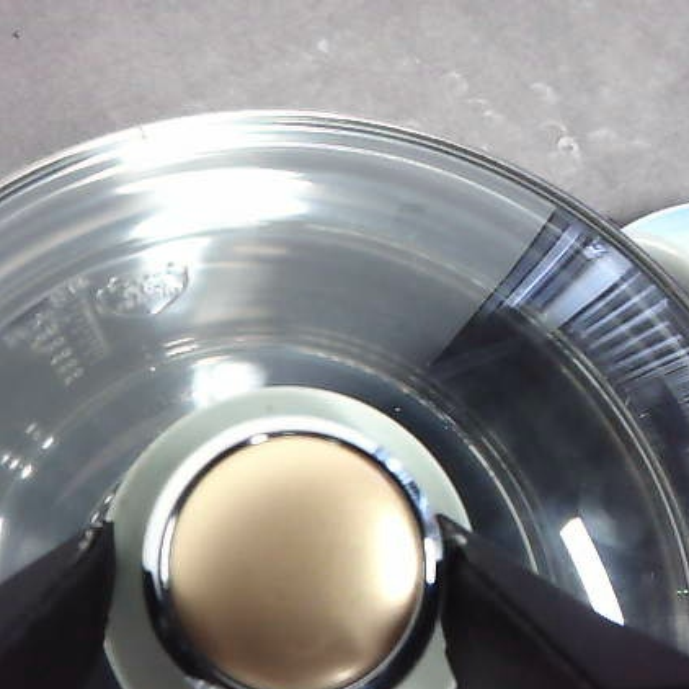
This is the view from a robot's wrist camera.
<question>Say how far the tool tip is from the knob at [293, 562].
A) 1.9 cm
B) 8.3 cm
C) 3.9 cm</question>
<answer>A) 1.9 cm</answer>
